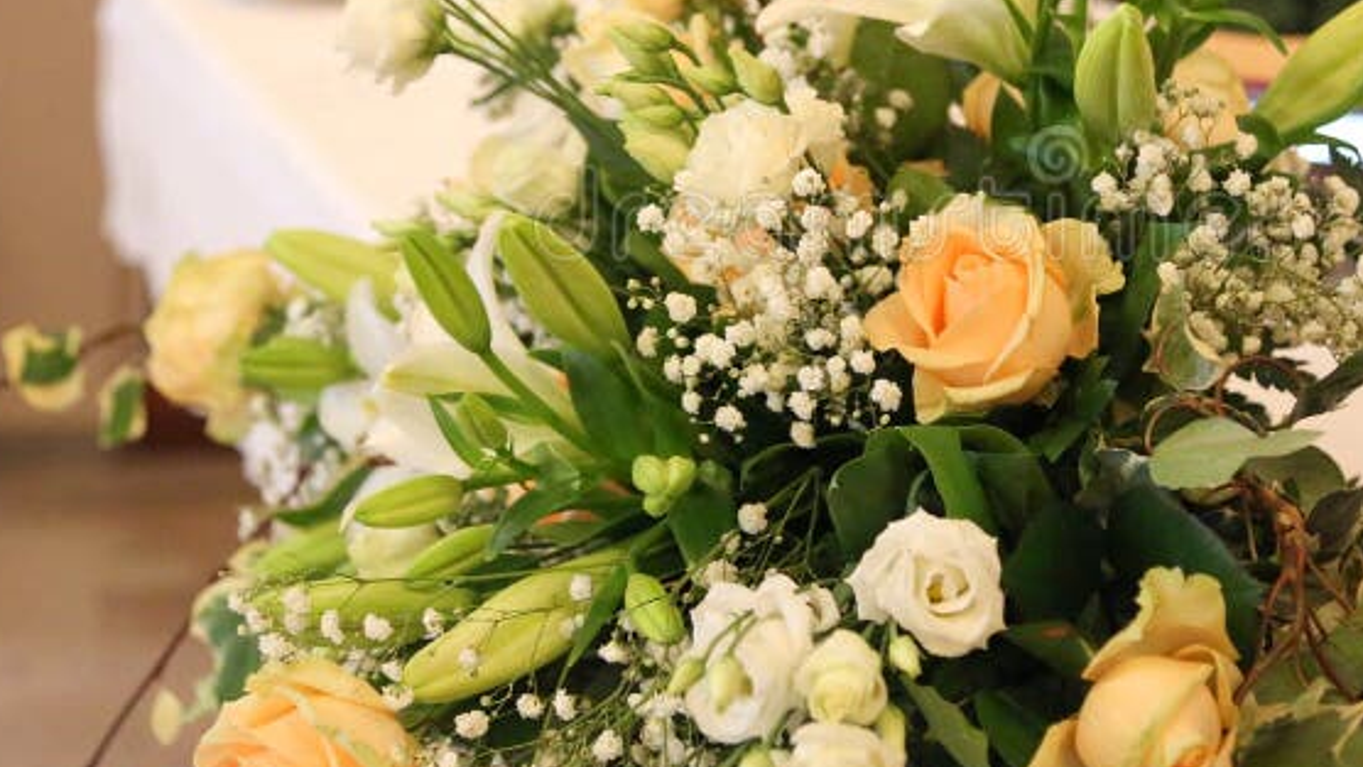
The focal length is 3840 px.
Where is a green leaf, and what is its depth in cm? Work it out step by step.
Position in the image: (1219, 452)
Edges: (1150, 466), (1315, 432)
Size in pixels = sqrt((1315 - 1150)**2 + (466 - 432)**2) = 168 px
Real size ~ 4.8 cm
Depth = focal length * real size / size in pixels = 3840 * 4.8 / 168 = 109.7 cm
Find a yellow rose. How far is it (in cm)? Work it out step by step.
Position in the image: (991, 305)
Edges: (905, 356), (1101, 238)
Size in pixels = sqrt((1101 - 905)**2 + (356 - 238)**2) = 229 px
Real size ~ 6.9 cm
Depth = focal length * real size / size in pixels = 3840 * 6.9 / 229 = 115.7 cm
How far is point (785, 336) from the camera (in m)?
1.17
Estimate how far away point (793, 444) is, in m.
1.20
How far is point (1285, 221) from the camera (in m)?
1.19
